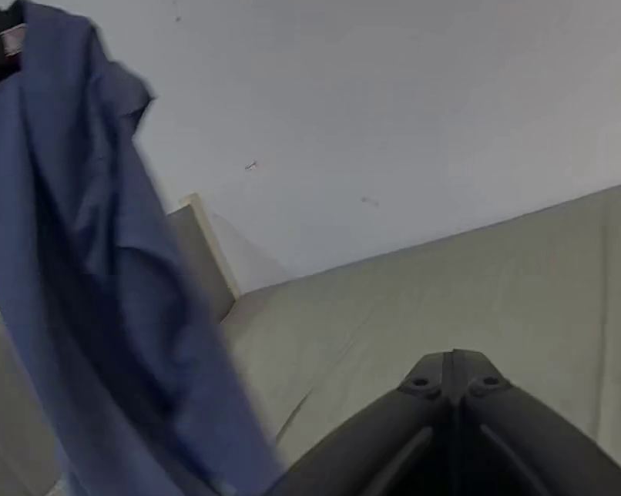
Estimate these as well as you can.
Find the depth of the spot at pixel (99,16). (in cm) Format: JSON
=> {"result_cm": 144.8}
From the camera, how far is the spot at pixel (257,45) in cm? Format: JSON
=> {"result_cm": 123.5}
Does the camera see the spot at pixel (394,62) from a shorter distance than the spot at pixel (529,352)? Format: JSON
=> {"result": false}
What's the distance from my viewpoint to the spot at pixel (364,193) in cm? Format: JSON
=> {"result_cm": 127.9}
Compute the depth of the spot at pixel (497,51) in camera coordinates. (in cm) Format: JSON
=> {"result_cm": 97.2}
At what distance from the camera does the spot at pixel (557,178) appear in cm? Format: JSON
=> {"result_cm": 103.5}
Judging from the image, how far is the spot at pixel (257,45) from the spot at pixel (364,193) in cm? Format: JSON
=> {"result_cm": 55.5}
